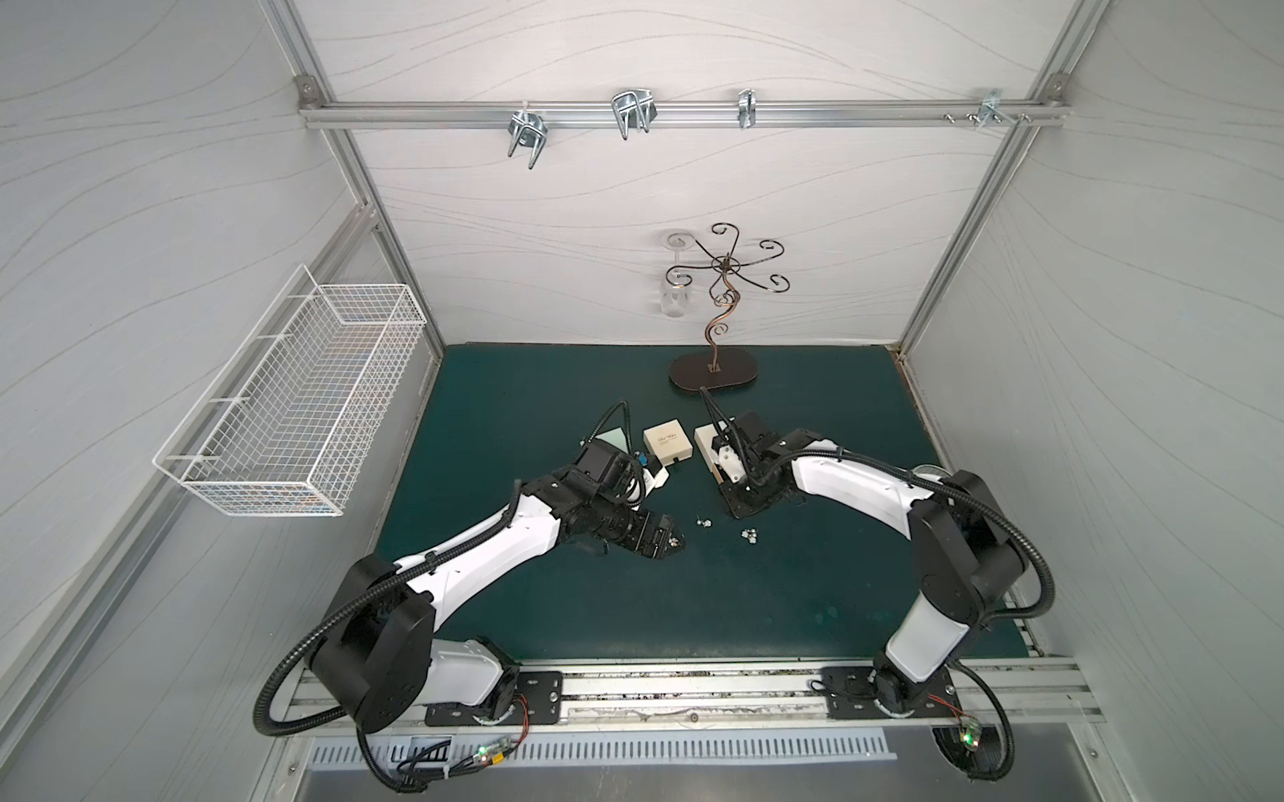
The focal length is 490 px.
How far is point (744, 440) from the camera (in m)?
0.746
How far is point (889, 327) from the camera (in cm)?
123.1
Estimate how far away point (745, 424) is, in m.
0.752
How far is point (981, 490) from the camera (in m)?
0.501
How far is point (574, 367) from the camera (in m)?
1.192
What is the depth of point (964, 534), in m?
0.530
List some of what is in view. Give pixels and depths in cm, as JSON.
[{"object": "white wire basket", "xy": [351, 349], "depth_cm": 79.0}, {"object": "white slotted cable duct", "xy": [855, 746], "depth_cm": 71.7}, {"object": "bronze swirl jewelry stand", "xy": [727, 283], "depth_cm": 98.8}]
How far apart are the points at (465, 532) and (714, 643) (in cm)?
49.4
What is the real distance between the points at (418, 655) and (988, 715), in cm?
82.0
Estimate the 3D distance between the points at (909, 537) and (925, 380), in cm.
87.0
